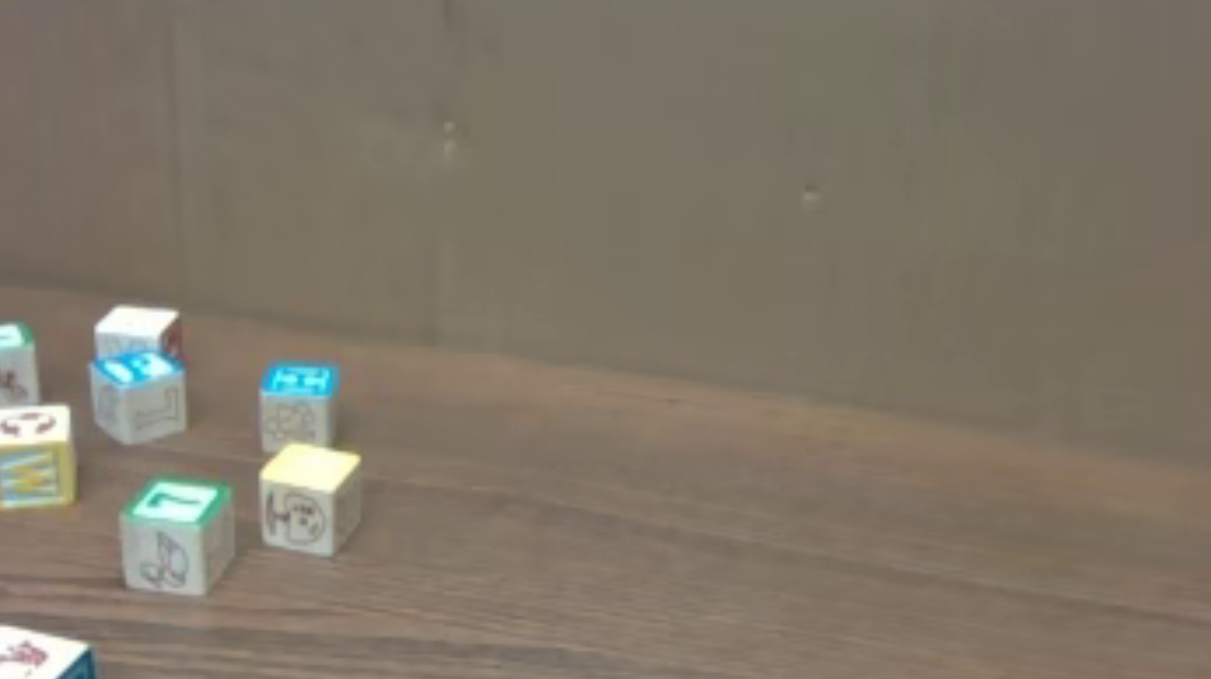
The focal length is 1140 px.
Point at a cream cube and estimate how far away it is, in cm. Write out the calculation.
Position in the image: (306, 488)
Edges: (309, 446), (309, 551)
Size in pixels = 551 - 446 = 105 px
True size ~ 4.1 cm
Depth = focal length * true size / size in pixels = 1140 * 4.1 / 105 = 44.5 cm
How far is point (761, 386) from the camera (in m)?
0.645
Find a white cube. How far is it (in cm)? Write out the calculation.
Position in the image: (134, 376)
Edges: (92, 397), (183, 397)
Size in pixels = 183 - 92 = 91 px
True size ~ 3.8 cm
Depth = focal length * true size / size in pixels = 1140 * 3.8 / 91 = 47.6 cm
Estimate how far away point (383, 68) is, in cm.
58.9
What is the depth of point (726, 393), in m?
0.634
